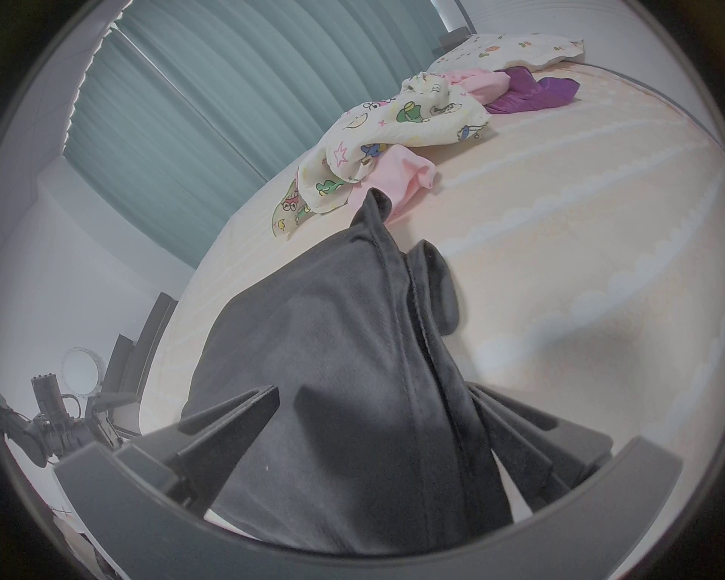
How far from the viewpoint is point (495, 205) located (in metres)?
0.13

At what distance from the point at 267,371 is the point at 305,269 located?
89 mm

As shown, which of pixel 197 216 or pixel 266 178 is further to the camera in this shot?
pixel 197 216

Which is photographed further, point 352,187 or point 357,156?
point 352,187

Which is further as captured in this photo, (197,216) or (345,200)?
(197,216)

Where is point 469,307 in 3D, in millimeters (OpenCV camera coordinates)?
(62, 10, 103)

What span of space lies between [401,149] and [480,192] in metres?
0.08

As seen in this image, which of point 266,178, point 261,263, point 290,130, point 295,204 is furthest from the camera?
point 266,178

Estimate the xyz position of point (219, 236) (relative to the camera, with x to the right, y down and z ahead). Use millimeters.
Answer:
(-856, -323, 997)

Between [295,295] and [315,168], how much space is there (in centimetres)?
16.8

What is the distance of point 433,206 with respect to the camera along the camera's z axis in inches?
6.37

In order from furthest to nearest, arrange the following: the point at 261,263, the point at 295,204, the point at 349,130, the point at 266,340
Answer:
the point at 261,263 > the point at 295,204 > the point at 349,130 > the point at 266,340

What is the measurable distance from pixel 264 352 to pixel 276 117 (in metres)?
1.60

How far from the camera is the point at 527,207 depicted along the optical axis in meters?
0.11

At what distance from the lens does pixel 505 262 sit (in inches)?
4.07

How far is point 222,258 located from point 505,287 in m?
0.73

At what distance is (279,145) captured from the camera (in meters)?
1.17

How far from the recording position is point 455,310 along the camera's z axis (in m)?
0.10

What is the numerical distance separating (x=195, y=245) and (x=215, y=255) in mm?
1652

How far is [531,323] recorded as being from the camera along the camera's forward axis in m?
0.08

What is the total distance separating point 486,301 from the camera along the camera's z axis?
10.0 centimetres

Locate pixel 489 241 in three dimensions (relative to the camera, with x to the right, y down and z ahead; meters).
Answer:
(0.087, -0.034, 0.116)

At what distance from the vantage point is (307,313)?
13.9cm
